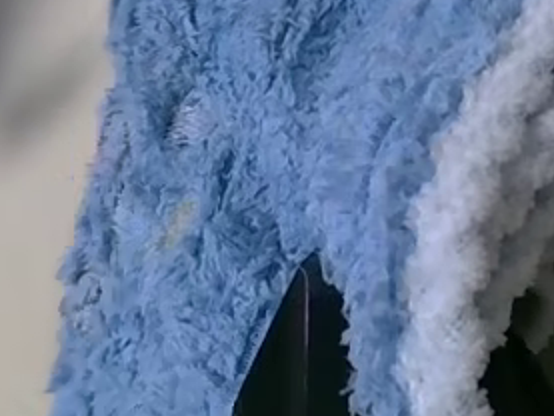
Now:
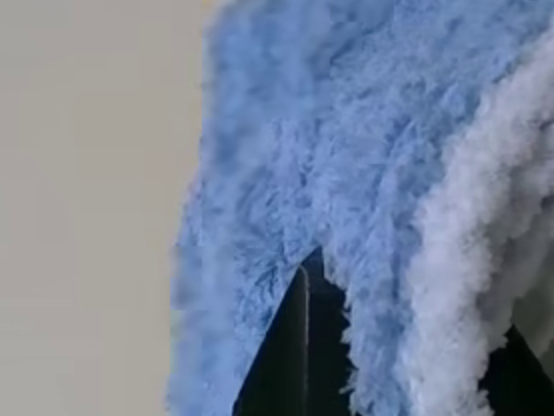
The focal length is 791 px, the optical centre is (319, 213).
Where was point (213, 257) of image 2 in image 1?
moved
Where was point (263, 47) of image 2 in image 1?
moved
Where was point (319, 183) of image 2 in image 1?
moved
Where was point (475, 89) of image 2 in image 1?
moved
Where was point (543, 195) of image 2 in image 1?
moved
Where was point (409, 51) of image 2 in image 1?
moved
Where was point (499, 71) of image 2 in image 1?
moved
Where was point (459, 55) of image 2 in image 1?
moved
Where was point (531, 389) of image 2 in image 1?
on the gripper
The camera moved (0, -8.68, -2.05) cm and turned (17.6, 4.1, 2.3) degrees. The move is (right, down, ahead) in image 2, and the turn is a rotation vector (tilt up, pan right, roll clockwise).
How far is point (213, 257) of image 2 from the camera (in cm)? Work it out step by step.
Same point in image 1: it moved, so can't triangulate
Depth ≈ 13.0 cm
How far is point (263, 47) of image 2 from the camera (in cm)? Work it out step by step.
Same point in image 1: it moved, so can't triangulate
Depth ≈ 13.3 cm
